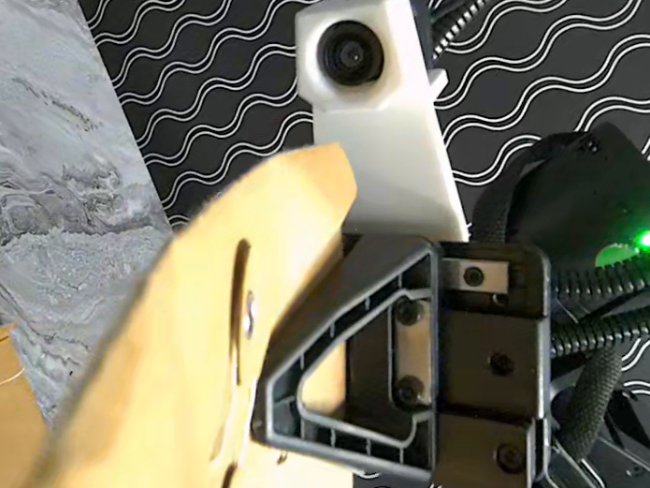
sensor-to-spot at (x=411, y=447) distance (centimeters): 18.8
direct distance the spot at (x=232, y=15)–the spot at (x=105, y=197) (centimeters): 26.5
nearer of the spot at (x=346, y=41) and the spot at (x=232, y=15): spot at (x=346, y=41)
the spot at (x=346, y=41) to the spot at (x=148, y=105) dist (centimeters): 61.6
